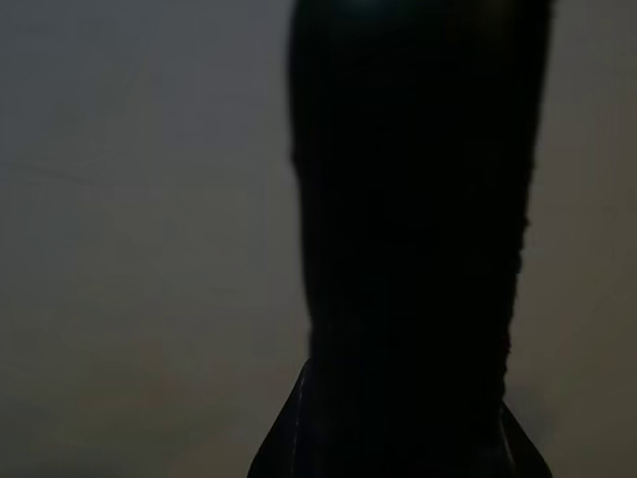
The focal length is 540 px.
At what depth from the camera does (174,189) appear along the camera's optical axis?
0.422 meters

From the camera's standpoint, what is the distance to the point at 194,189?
0.422 metres

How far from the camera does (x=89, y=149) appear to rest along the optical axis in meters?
0.405

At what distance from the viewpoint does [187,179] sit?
1.371 feet

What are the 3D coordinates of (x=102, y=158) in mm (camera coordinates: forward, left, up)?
(409, 161, 60)

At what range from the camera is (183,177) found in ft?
1.367

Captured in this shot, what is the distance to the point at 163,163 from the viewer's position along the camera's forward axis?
41.2 cm

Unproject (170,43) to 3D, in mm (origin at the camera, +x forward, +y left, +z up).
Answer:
(371, 100, 133)

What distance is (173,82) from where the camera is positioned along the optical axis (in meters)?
0.384

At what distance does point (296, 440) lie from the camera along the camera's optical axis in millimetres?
71

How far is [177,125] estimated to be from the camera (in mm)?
398

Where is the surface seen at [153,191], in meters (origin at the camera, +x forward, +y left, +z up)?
(0.423, 0.128, 0.037)
